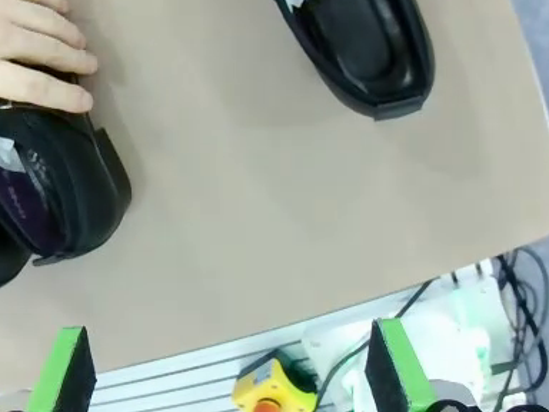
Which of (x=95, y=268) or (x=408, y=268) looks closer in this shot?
(x=408, y=268)

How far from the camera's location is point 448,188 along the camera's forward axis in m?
0.381

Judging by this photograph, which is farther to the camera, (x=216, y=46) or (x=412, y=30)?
(x=216, y=46)

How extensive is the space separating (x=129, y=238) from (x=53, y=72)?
16.0cm

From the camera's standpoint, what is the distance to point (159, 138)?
15.28 inches

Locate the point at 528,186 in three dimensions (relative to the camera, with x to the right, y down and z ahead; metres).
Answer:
(0.198, -0.013, 0.373)

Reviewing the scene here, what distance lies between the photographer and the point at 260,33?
34.5 cm

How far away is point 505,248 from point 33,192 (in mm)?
363

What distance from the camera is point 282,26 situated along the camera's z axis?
13.47 inches

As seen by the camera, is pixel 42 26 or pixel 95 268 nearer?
pixel 42 26

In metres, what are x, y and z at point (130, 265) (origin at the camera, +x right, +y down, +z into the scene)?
(-0.126, 0.053, 0.445)

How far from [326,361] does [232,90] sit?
0.387m

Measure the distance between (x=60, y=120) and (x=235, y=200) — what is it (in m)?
0.148

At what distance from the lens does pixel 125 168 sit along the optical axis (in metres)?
0.403

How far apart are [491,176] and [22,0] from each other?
0.356 m

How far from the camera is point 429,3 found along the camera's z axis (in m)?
0.323

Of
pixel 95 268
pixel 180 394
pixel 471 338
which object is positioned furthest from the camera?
pixel 180 394

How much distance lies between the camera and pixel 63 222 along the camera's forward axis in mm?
331

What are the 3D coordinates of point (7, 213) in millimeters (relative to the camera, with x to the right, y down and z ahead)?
(-186, 7, 331)

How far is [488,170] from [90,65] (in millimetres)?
302

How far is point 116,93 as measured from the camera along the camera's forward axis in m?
0.376

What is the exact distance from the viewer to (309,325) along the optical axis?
61.6cm

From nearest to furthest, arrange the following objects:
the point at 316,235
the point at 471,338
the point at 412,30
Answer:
the point at 412,30
the point at 316,235
the point at 471,338
